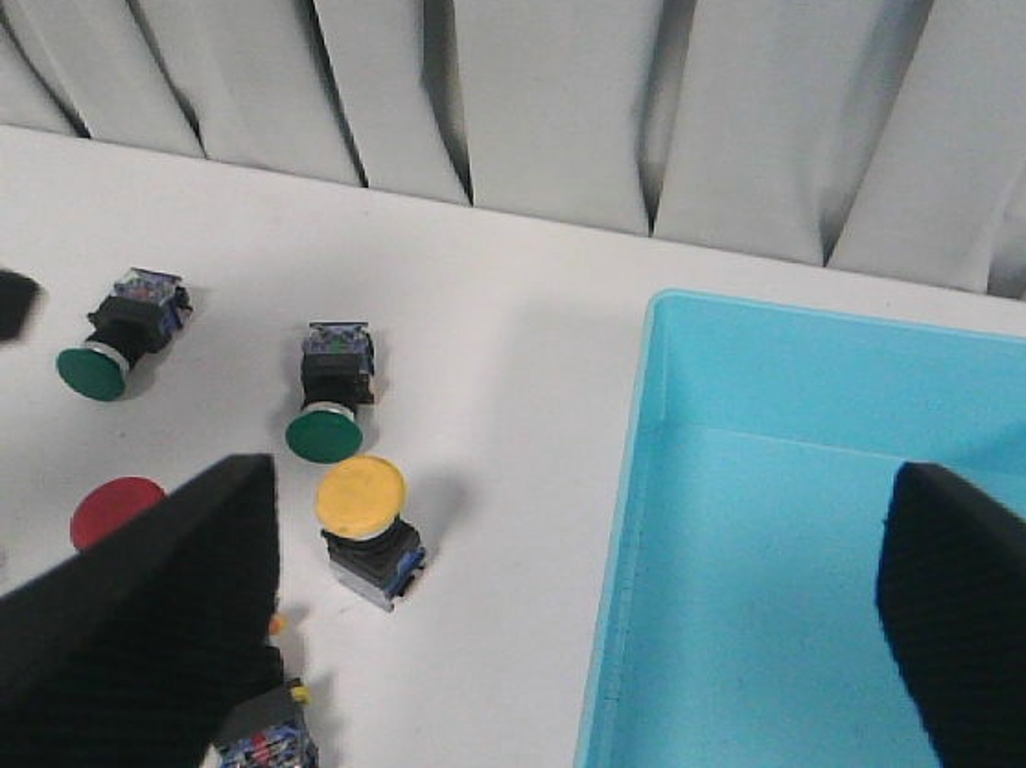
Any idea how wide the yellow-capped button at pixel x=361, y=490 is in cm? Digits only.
3.8
